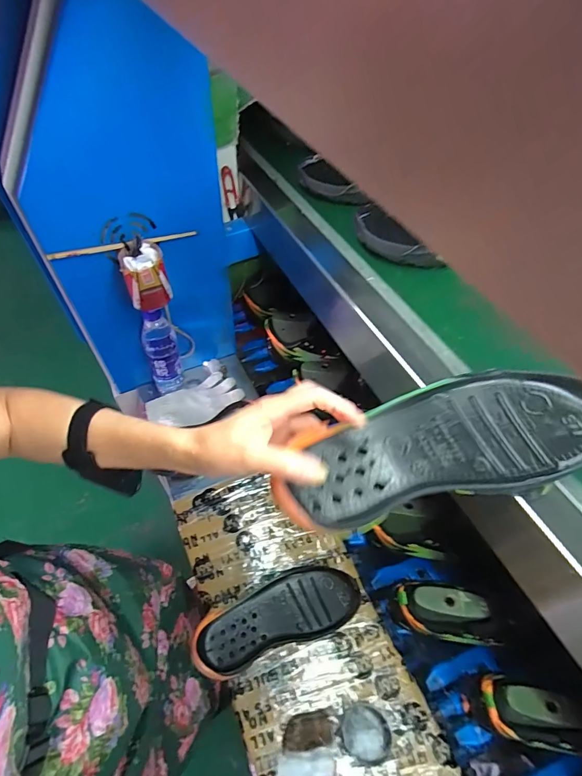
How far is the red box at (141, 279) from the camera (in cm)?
63.2
